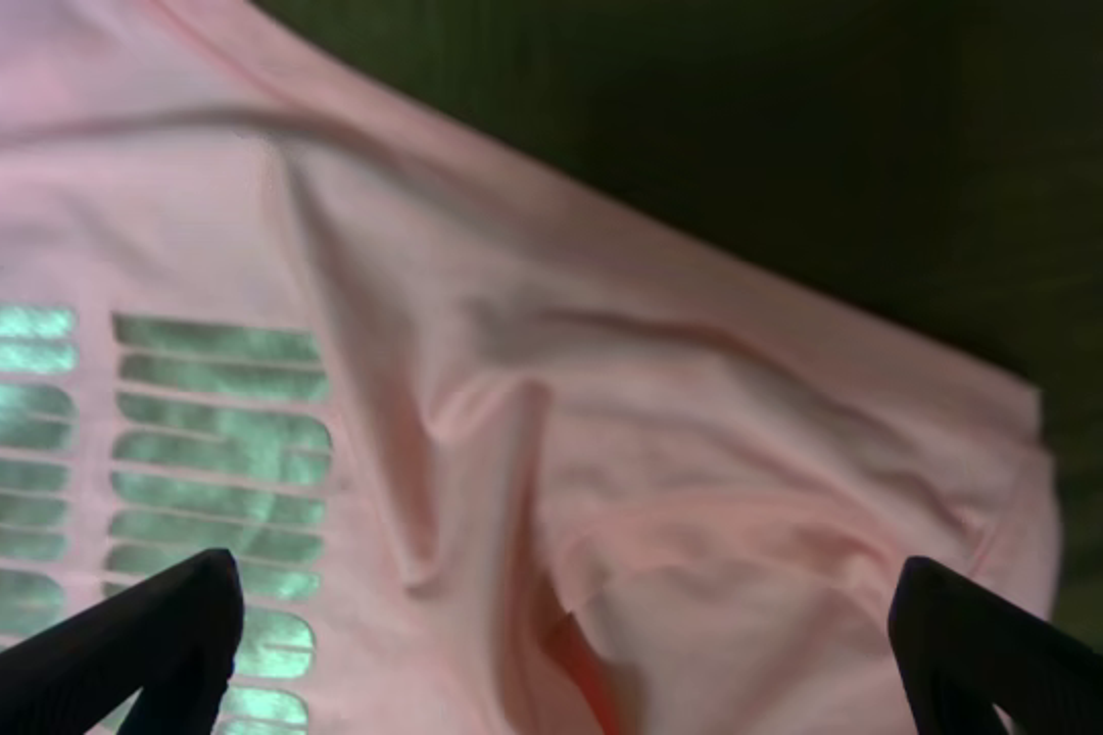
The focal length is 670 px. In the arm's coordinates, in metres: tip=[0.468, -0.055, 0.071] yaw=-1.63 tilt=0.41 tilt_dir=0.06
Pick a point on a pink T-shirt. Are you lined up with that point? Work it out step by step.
Pink T-shirt: pixel (572, 468)
Spot straight below the gripper: (580, 492)
Offset right in the picture ≈ -0.002 m
Offset up in the picture ≈ 0.007 m
Picture right, in the arm's axes = (cos(yaw), sin(yaw)) = (cos(-1.63), sin(-1.63)) = (-0.059, -0.998)
Picture up, in the arm's axes = (-sin(yaw), cos(yaw)) = (0.998, -0.059)
Move = offset right * picture right + offset up * picture up = -0.002 * (-0.059, -0.998) + 0.007 * (0.998, -0.059) = (0.007, 0.002) m
Target = tip + move = (0.468, -0.055) + (0.007, 0.002) = (0.475, -0.053) m
Distance to move = sqrt(0.007^2 + 0.002^2) = 0.007 m
Lined up (within 0.02 m)? 0.007 < 0.02, so yes
